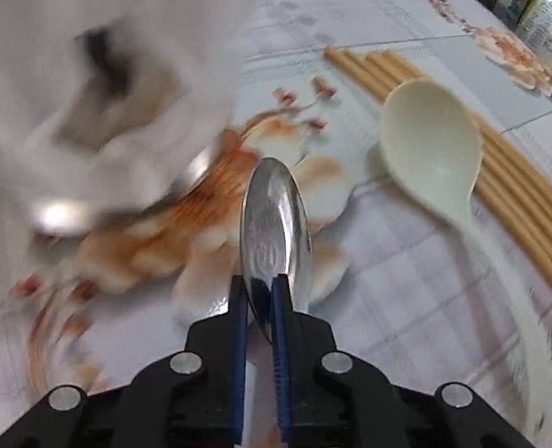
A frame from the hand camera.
What depth does the camera see pixel (137, 256) at?
13.9 cm
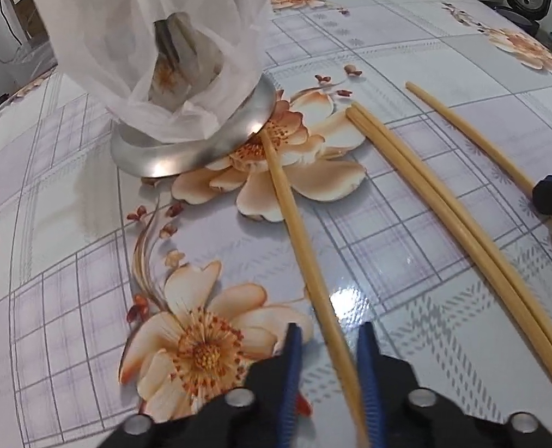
What depth does the camera see pixel (164, 146) at?
18.4 cm
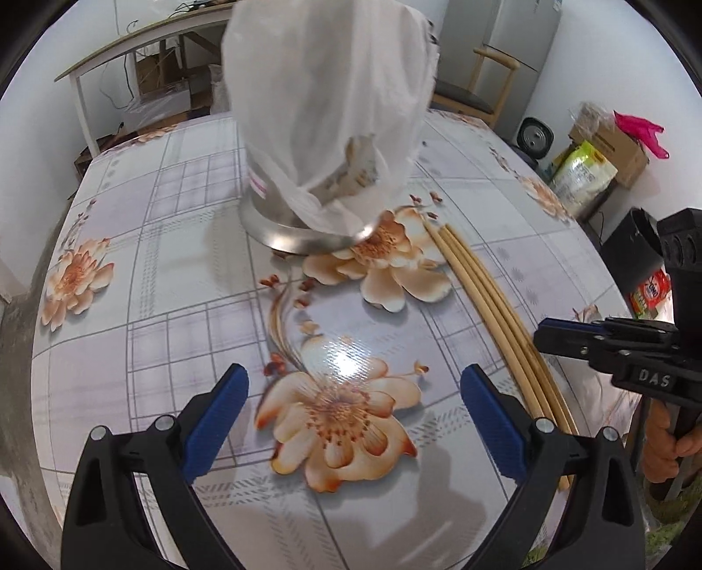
What depth does the camera see pixel (385, 329) at?
16.1 cm
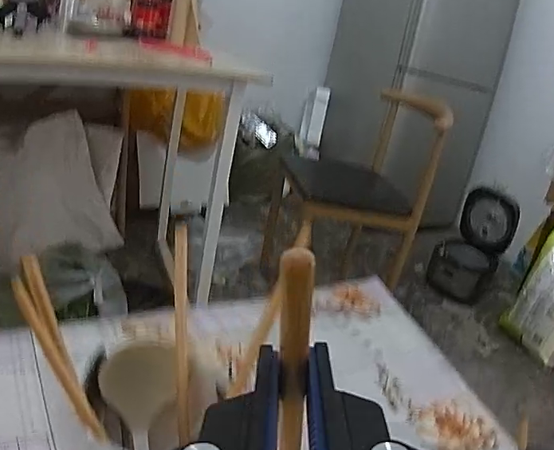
What depth does the camera see pixel (528, 115) at?
205.6 cm
